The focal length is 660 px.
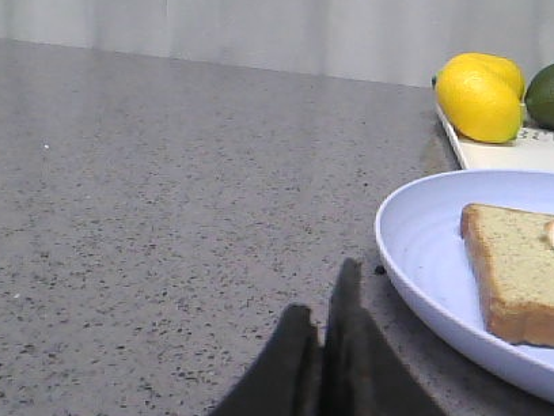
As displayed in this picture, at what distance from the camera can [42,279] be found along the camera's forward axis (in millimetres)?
315

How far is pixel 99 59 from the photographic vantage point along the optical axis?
75.8cm

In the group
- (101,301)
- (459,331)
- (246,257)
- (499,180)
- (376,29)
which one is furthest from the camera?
(376,29)

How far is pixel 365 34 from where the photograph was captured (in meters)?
0.76

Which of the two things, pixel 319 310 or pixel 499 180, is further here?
pixel 499 180

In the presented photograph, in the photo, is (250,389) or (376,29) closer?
(250,389)

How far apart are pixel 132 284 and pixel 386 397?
0.792 feet

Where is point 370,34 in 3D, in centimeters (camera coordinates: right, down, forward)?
(10.7, -19.9, 75.7)

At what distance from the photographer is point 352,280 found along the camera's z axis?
12.9cm

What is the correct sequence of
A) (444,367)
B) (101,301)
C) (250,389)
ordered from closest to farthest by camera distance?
(250,389) < (444,367) < (101,301)

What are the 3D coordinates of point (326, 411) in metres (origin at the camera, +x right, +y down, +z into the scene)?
(0.008, 0.033, 0.109)

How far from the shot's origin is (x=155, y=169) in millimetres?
456

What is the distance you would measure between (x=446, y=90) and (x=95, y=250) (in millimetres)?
347

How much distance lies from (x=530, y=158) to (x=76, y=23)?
533 millimetres

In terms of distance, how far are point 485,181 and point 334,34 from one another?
0.41 m

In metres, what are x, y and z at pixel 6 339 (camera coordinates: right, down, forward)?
(-0.104, 0.051, 0.271)

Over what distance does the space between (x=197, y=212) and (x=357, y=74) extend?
1.437 ft

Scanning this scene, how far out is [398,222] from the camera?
34.8 cm

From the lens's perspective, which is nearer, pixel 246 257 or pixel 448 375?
pixel 448 375

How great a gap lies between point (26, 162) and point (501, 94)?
365 millimetres

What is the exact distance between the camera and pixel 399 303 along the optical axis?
0.31 meters

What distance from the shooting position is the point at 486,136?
0.55 meters

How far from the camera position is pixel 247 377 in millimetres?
95
